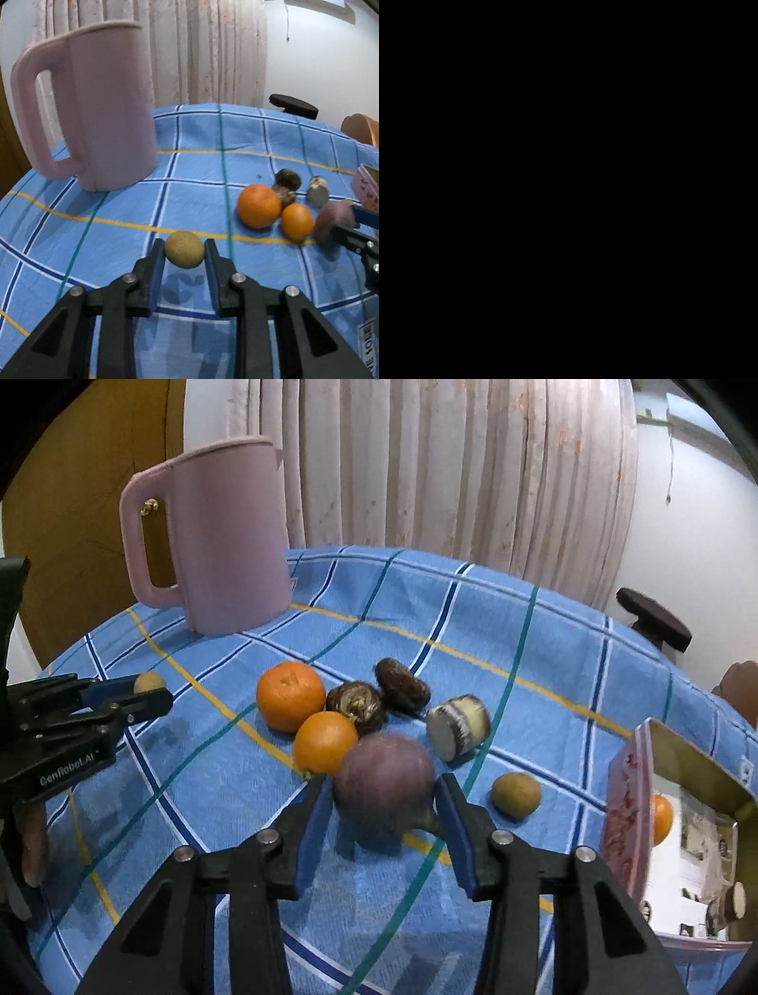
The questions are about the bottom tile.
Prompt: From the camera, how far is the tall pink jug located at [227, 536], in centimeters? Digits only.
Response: 21.5

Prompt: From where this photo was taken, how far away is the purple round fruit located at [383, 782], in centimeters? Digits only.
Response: 11.1

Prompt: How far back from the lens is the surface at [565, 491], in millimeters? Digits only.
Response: 944

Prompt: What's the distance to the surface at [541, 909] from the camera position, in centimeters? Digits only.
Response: 10.3

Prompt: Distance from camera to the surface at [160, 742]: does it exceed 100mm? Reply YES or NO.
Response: YES.

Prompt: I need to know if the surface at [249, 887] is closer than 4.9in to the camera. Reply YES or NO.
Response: YES.

